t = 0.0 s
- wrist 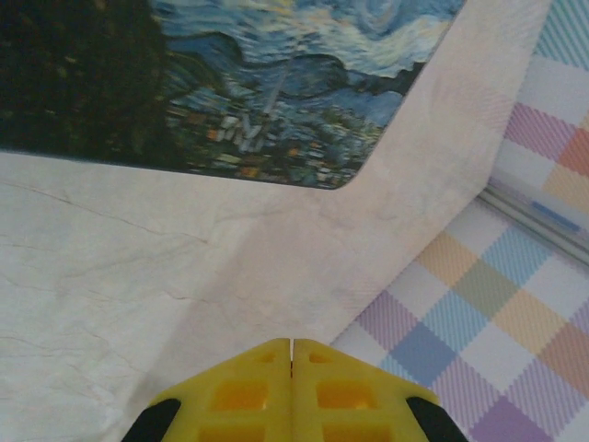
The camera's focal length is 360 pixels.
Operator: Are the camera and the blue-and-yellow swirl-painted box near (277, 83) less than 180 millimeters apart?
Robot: Yes
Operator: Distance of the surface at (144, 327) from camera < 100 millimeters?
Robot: No
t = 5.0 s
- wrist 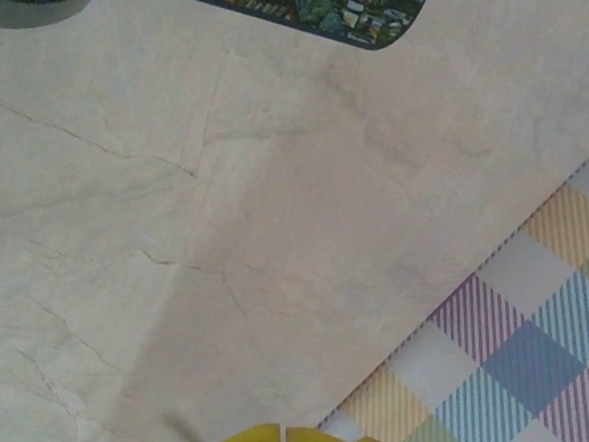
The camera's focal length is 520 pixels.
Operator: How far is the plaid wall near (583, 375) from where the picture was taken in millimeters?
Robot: The photo places the plaid wall near (583, 375) at a depth of 628 millimeters.
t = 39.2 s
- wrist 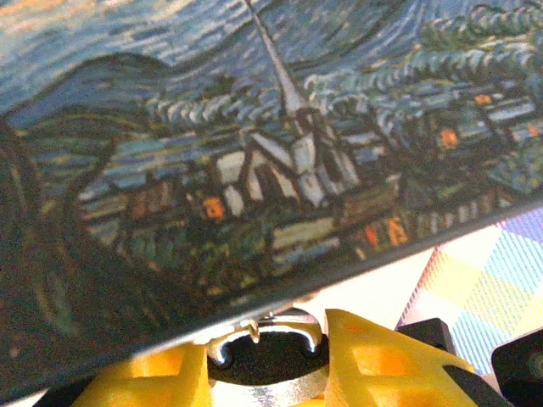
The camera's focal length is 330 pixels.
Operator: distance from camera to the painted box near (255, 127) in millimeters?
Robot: In camera coordinates, the painted box near (255, 127) has a depth of 60 millimeters.
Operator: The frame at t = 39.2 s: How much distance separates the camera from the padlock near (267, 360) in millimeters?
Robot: The padlock near (267, 360) appears at a camera distance of 68 millimeters.
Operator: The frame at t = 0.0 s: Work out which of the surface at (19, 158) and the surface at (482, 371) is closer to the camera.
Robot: For the surface at (19, 158) versus the surface at (482, 371), closer to the camera is the surface at (19, 158).
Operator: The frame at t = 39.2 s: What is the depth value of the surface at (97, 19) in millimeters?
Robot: Relative to the camera, the surface at (97, 19) sits at a depth of 63 millimeters.
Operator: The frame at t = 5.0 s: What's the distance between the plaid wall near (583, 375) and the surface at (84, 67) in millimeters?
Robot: The distance of the plaid wall near (583, 375) from the surface at (84, 67) is about 662 millimeters.
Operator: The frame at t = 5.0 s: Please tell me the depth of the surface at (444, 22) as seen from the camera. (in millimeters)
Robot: The z-distance from the camera to the surface at (444, 22) is 297 millimeters.
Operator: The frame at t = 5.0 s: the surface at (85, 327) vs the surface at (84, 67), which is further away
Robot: Between the surface at (85, 327) and the surface at (84, 67), the greater distance from the camera belongs to the surface at (85, 327).
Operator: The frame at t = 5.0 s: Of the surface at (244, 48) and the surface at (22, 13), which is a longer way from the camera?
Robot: When the surface at (244, 48) and the surface at (22, 13) are compared by camera distance, the farther is the surface at (244, 48).
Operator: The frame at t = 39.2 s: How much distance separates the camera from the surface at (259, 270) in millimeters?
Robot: The distance from the camera to the surface at (259, 270) comes out to 56 millimeters.
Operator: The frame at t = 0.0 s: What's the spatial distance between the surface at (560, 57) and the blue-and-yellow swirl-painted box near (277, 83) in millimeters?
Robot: The vector from the surface at (560, 57) to the blue-and-yellow swirl-painted box near (277, 83) has a length of 494 millimeters.
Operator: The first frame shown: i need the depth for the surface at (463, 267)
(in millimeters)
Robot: The camera sees the surface at (463, 267) at a depth of 717 millimeters.
